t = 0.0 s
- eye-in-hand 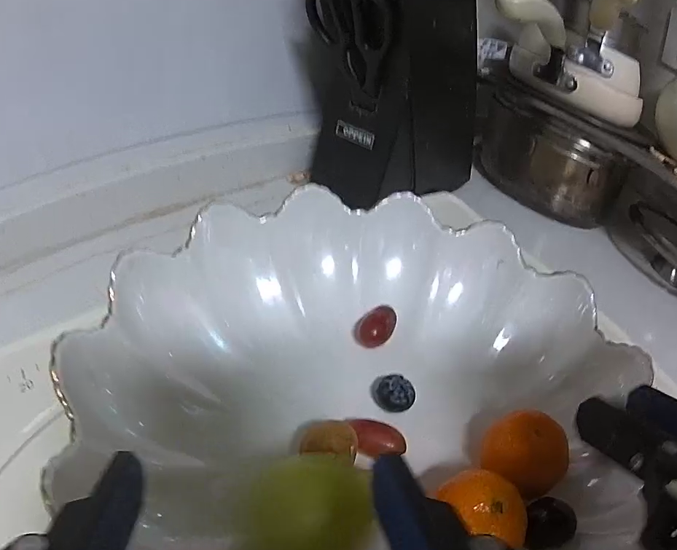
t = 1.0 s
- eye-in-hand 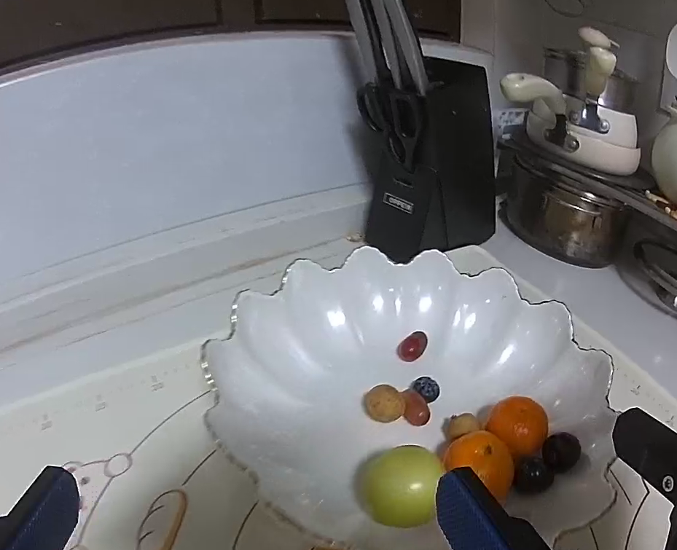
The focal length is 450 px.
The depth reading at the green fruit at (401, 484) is nine inches.
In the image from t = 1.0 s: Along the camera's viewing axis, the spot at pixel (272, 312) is thirteen inches out.
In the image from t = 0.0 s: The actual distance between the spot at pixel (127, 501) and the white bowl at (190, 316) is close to six inches.
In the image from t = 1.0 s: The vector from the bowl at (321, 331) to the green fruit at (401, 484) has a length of six inches.
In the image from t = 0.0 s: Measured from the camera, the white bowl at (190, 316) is nine inches away.
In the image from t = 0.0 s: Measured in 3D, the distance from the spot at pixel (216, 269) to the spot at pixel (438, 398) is six inches.
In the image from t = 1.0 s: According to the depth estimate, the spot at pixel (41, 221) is fourteen inches from the camera.
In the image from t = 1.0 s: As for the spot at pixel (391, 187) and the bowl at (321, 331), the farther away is the spot at pixel (391, 187).
